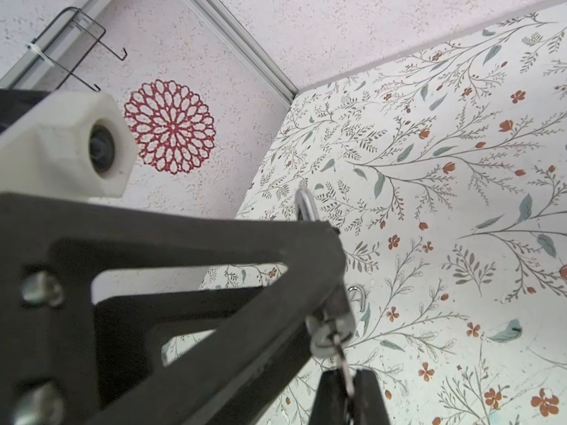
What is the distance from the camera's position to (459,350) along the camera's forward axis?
0.27 metres

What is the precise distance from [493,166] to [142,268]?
13.76 inches

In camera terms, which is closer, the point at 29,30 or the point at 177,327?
the point at 177,327

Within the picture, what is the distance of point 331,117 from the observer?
24.10 inches

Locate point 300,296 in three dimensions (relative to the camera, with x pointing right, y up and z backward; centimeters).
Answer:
(0.5, -1.9, -8.3)

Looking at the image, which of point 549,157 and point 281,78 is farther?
point 281,78

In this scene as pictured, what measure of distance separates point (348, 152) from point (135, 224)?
465 millimetres

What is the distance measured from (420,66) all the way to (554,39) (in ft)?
0.62

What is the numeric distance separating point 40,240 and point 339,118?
561 millimetres

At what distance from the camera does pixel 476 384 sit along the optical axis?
245 mm

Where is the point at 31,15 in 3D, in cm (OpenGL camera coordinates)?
(-37.2, 28.2, -58.2)

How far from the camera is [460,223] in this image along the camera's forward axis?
12.52 inches

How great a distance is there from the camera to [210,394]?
69 mm

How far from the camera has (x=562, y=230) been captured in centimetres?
24.2

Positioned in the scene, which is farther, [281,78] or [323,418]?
[281,78]

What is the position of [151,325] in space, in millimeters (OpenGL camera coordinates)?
(-42, -35, -122)

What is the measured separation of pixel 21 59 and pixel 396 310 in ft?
2.01

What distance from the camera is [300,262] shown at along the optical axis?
8.8 centimetres

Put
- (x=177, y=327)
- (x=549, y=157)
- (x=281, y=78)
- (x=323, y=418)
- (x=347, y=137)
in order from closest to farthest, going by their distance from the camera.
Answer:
(x=323, y=418), (x=177, y=327), (x=549, y=157), (x=347, y=137), (x=281, y=78)

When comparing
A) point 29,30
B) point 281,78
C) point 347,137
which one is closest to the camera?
point 347,137

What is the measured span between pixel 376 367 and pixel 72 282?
301 mm

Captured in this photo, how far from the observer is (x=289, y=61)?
76.7cm

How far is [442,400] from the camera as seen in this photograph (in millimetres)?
260
